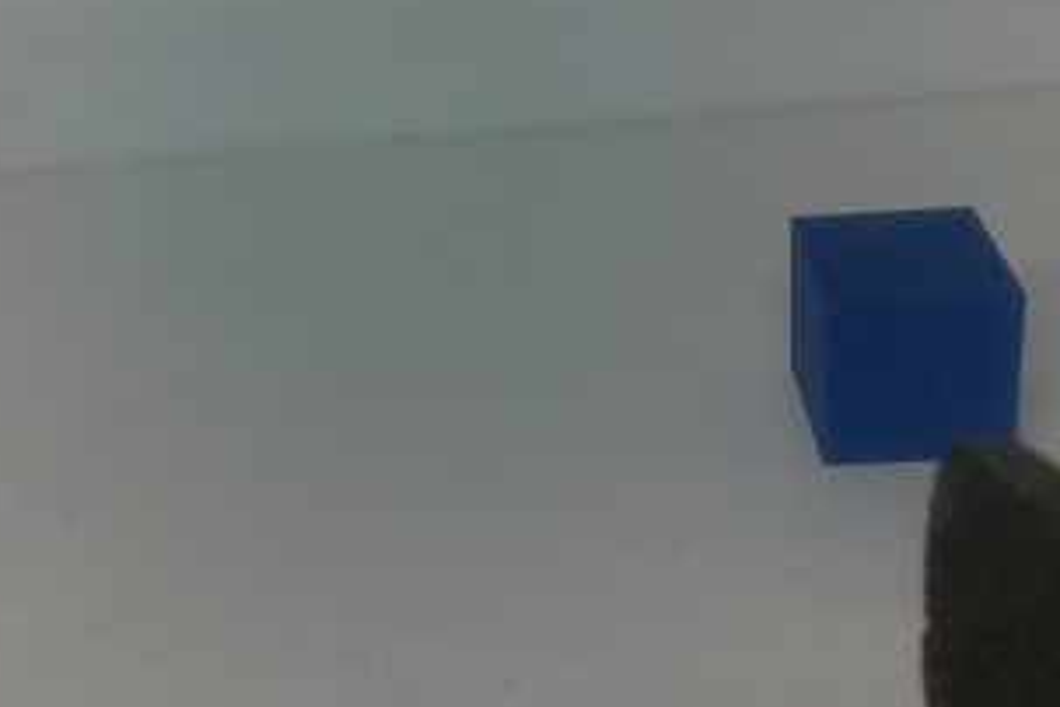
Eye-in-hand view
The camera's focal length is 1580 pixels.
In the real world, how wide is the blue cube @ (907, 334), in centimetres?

My estimate is 5.7 centimetres.

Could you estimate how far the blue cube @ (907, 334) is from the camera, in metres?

Maybe 0.399 metres.

